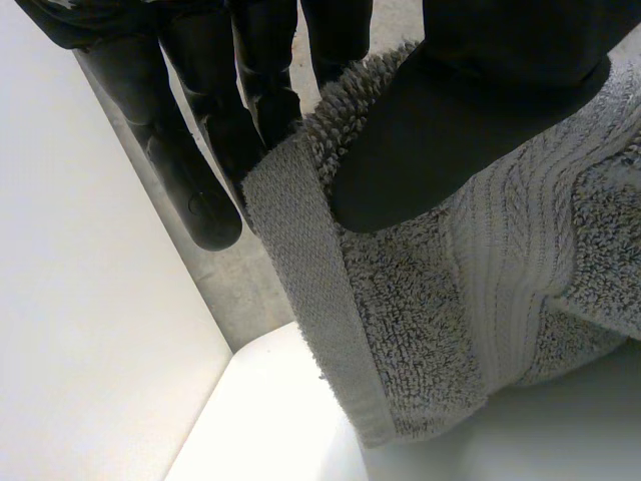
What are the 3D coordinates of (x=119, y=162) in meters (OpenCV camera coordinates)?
(-0.315, -0.126, 0.609)

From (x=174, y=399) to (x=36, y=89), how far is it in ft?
1.394

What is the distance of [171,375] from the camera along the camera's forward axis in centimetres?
49.4

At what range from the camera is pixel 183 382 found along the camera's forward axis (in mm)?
511

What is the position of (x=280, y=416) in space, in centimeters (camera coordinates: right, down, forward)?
(-4.3, 18.2, 41.2)

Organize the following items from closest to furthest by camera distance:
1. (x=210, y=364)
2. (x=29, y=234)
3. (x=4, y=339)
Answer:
1. (x=4, y=339)
2. (x=29, y=234)
3. (x=210, y=364)

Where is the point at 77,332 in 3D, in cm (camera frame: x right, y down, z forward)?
(-24.2, 8.8, 38.6)

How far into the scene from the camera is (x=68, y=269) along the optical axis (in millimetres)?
412

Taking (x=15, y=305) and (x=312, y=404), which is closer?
(x=15, y=305)

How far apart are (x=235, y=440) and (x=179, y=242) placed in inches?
14.50

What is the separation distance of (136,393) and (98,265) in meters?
0.155

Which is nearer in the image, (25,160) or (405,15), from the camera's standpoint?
(25,160)

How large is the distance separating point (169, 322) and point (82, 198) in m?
0.196

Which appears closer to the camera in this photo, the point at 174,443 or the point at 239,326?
the point at 174,443

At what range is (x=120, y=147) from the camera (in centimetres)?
63.5

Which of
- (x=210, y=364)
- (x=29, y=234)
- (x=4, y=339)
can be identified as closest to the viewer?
(x=4, y=339)

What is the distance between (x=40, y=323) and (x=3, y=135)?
8.14 inches

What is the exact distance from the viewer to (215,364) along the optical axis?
60.8cm

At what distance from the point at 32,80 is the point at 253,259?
386mm

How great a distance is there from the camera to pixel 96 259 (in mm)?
461

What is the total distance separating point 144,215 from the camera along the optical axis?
611mm

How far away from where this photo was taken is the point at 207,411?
50.3 cm

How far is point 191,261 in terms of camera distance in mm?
674
